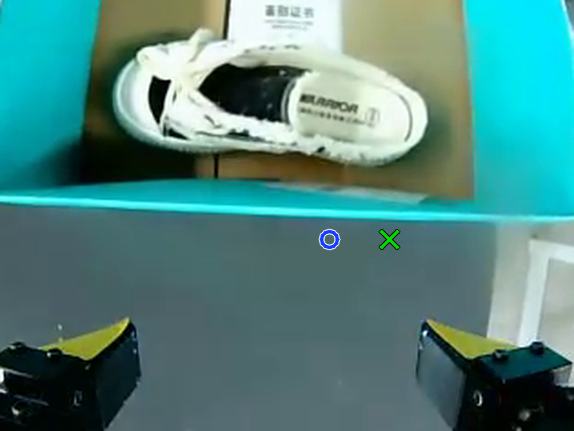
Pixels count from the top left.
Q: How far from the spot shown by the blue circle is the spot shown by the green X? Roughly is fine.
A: Approximately 2 inches
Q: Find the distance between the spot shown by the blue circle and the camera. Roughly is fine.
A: Approximately 14 inches
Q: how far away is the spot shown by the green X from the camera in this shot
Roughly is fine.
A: Approximately 14 inches
